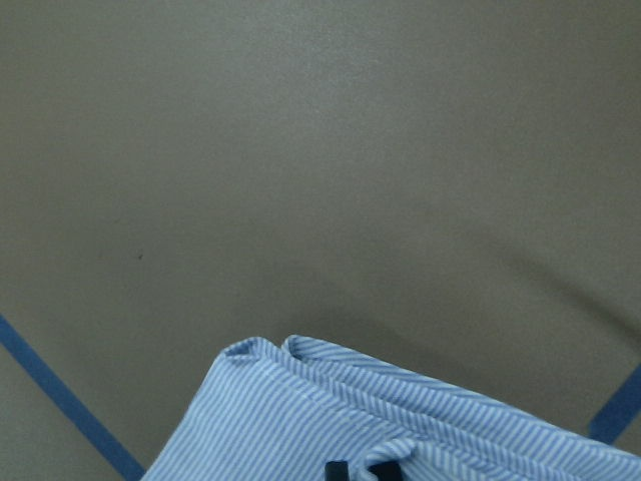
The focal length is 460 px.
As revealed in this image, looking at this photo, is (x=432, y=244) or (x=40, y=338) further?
(x=40, y=338)

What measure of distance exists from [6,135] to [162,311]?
0.125 meters

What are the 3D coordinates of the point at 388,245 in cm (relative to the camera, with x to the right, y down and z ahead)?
(2.7, 0.2, 18.5)

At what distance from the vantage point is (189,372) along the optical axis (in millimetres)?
200

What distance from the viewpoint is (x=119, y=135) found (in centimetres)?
21.8

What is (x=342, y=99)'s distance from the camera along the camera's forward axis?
0.195 metres

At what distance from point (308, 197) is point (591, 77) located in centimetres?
11.7

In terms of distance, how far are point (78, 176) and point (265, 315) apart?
11.4 cm

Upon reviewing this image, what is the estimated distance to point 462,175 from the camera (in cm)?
18.1

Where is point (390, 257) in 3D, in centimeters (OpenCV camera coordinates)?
(2.7, 0.7, 18.5)

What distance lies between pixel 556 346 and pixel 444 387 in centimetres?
4.4

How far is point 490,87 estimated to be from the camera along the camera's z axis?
0.181 m

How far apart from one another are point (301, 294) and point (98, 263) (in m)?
0.098

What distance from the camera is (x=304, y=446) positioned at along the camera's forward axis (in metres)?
0.164

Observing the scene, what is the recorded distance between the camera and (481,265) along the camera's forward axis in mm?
176

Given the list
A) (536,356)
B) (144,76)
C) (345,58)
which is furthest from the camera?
(144,76)

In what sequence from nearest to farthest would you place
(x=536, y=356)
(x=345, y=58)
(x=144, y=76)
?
(x=536, y=356), (x=345, y=58), (x=144, y=76)

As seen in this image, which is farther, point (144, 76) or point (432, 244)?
point (144, 76)

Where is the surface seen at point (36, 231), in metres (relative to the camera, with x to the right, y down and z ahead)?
(-0.138, -0.003, 0.223)

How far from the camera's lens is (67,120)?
0.738 ft

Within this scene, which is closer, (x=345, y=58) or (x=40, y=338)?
(x=345, y=58)

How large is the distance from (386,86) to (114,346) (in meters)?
0.165

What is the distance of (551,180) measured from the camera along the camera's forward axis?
0.173 meters
